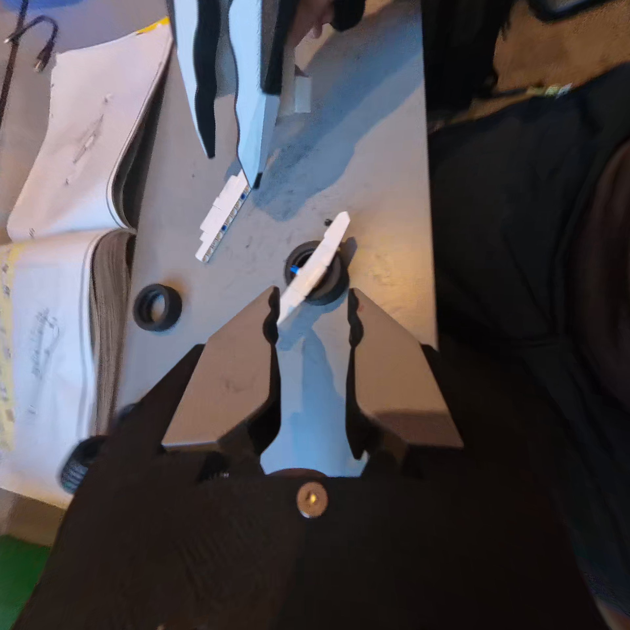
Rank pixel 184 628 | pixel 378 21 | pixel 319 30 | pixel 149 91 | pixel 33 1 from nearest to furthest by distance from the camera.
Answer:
1. pixel 184 628
2. pixel 319 30
3. pixel 378 21
4. pixel 149 91
5. pixel 33 1

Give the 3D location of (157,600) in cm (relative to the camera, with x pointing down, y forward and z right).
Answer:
(4.2, 3.9, -2.3)

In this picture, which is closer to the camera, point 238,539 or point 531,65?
point 238,539

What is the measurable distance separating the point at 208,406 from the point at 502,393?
285 millimetres

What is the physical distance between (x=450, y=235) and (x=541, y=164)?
0.091m

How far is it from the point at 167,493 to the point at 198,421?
1.7 centimetres

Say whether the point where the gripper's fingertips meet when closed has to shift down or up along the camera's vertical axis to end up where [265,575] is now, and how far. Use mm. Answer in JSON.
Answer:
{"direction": "down", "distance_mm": 55}

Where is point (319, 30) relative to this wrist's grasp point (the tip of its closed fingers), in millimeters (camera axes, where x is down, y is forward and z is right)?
(-196, 44, 4)

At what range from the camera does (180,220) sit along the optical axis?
25.5 cm

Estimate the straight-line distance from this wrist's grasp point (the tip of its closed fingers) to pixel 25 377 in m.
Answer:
0.304

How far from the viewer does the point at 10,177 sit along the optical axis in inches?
14.29

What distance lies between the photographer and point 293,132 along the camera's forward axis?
0.230m

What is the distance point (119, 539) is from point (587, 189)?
344mm

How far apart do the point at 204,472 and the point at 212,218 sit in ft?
0.743

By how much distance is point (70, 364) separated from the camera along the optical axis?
9.23 inches

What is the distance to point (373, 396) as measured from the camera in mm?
75

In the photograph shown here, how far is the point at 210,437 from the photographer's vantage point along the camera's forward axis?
64 millimetres

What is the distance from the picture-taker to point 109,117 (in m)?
0.304

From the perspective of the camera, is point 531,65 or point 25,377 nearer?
point 25,377

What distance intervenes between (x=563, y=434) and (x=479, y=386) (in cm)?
6.9

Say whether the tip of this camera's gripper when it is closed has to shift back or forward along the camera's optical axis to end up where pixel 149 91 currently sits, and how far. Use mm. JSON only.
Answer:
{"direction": "forward", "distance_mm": 127}

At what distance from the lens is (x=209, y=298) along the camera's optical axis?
0.232m

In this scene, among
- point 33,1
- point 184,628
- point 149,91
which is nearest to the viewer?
point 184,628

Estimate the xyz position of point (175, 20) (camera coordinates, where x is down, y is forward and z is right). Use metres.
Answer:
(-0.186, 0.167, -0.088)

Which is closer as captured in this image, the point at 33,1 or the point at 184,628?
the point at 184,628

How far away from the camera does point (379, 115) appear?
0.207 m

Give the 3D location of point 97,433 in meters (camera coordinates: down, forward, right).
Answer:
(0.105, 0.234, -0.192)
